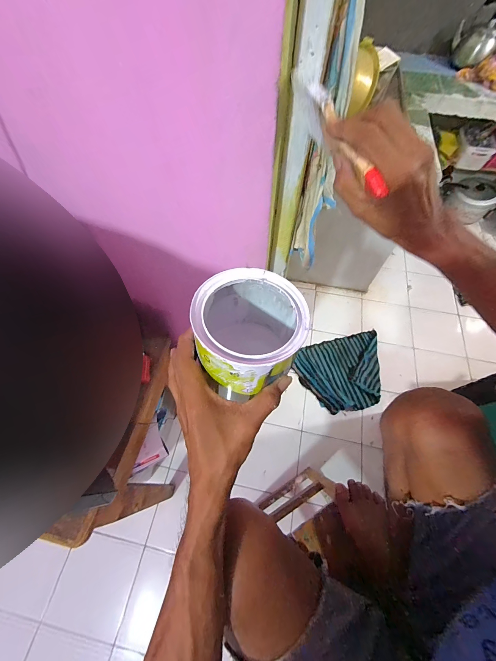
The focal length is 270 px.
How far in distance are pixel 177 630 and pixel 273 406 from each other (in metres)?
0.194

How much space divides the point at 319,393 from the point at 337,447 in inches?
10.51

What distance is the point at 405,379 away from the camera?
58.10 inches

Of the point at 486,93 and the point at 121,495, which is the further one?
the point at 486,93

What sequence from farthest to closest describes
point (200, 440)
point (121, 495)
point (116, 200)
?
point (121, 495), point (116, 200), point (200, 440)

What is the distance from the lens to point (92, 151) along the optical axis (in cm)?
45.9

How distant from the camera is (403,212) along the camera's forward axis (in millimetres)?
257

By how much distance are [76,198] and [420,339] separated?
1.749 metres

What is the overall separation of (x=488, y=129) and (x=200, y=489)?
2.468 meters

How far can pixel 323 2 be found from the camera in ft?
0.821

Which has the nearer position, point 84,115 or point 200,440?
point 200,440

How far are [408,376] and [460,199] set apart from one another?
1497 millimetres

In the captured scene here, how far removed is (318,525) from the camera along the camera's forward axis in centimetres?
59.3

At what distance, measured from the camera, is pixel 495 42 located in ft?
4.663

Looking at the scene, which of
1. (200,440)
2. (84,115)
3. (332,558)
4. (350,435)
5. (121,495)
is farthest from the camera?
(350,435)

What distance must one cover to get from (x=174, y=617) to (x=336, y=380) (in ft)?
4.363

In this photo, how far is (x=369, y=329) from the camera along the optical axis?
160.5 cm

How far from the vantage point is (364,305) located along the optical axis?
1.696 metres

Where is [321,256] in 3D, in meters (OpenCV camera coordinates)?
(0.466, -0.471, 1.702)

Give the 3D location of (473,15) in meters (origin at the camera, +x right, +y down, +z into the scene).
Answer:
(1.198, -1.676, 1.426)

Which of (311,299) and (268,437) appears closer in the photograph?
(268,437)

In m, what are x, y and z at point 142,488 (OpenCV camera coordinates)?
(-0.337, 0.502, 0.852)

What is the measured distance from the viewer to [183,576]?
0.224 metres
